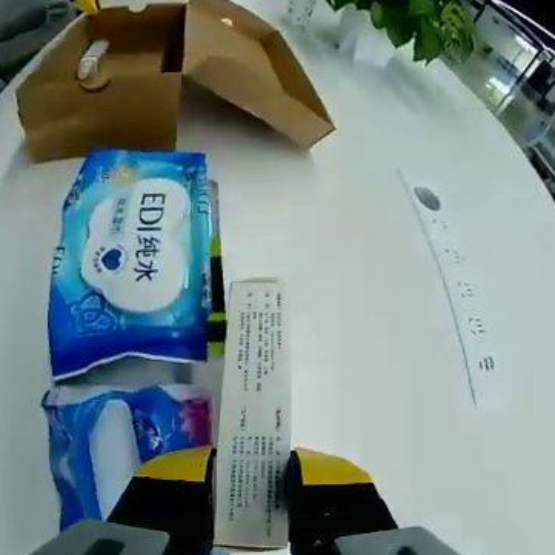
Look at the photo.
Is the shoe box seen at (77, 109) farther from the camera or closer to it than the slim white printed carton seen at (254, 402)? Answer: farther
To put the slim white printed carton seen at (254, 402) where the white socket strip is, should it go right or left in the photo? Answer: right
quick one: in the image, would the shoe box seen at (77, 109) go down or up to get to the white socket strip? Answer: down
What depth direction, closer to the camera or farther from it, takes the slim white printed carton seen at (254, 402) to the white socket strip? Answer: farther
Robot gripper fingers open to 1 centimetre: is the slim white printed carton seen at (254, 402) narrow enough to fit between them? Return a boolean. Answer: false
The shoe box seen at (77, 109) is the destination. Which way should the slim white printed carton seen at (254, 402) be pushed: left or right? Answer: left
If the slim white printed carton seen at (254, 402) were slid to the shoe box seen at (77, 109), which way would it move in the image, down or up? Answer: up
